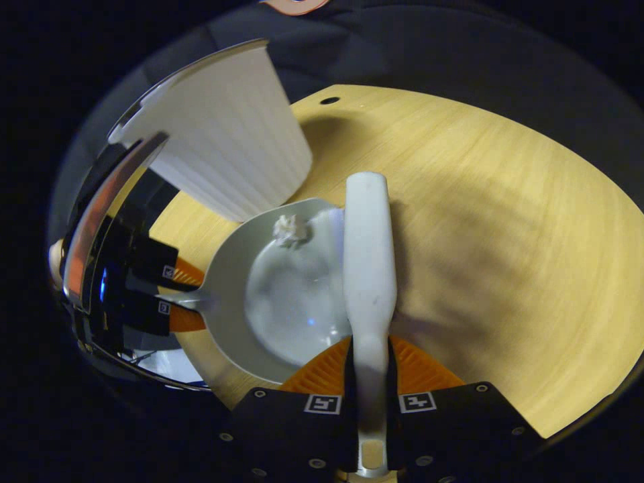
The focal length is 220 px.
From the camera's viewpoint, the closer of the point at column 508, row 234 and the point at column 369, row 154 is the point at column 508, row 234.
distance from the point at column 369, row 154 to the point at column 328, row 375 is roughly 11.0 inches
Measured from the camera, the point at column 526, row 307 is 4.4 inches away.
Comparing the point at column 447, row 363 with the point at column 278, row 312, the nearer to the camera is the point at column 447, row 363.
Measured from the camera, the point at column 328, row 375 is 3.6 inches away.
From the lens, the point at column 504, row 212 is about 6.3 inches away.
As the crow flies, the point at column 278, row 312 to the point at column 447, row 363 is 6.5 inches.
